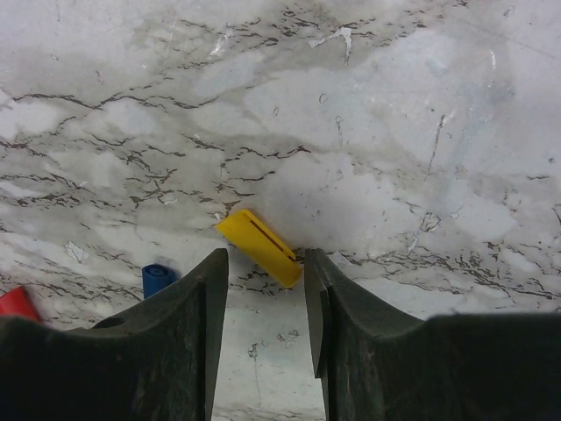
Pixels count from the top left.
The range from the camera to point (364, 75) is 129 mm.
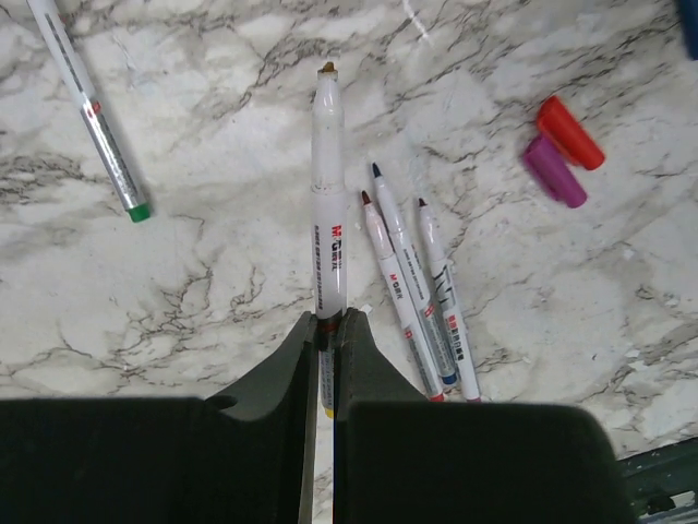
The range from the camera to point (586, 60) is 200 mm.
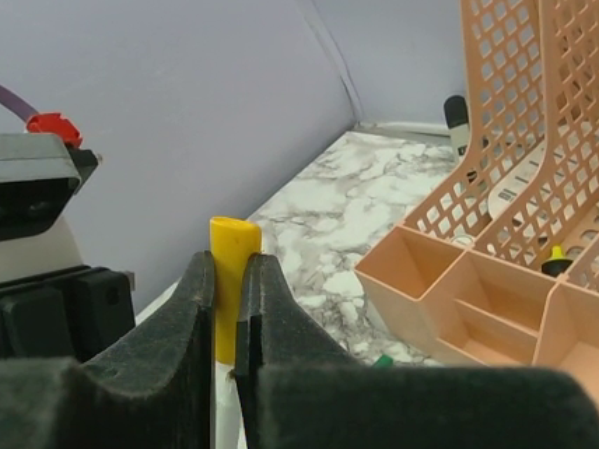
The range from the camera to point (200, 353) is 85 mm.
